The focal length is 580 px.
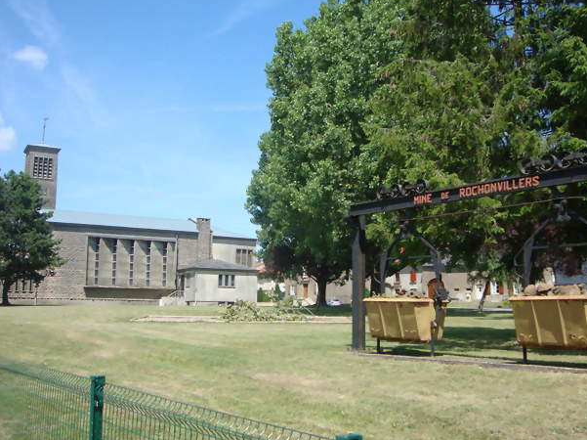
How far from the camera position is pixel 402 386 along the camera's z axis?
9.17 m

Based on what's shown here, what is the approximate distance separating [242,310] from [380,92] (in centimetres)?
1409

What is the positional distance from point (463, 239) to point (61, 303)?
5417 cm

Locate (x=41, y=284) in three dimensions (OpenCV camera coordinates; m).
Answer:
(-26.89, 6.83, 62.71)

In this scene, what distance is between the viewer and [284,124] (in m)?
32.4

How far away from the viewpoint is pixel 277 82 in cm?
3649

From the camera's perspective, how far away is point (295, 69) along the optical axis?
115 feet

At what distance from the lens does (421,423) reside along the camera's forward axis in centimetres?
687

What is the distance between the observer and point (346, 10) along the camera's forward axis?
3253 centimetres

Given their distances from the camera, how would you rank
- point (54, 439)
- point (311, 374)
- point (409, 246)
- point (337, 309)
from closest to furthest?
point (54, 439) < point (311, 374) < point (409, 246) < point (337, 309)

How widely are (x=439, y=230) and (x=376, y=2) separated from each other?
61.7 feet

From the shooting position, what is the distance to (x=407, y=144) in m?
17.3

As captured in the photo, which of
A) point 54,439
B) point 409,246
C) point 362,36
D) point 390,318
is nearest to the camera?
point 54,439

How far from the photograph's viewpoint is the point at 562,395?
26.6 feet

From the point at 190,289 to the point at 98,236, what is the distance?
596 inches

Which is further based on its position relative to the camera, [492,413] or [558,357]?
[558,357]

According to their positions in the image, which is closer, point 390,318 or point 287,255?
point 390,318

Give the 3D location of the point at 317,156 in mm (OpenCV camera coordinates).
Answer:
(1277, -3286, 30539)

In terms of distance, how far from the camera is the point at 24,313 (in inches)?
1248

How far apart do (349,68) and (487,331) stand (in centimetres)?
1511

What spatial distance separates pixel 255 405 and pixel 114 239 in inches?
2462

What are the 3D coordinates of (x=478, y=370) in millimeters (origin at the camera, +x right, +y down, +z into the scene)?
(3325, 2699, 10461)

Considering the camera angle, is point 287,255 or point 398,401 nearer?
point 398,401
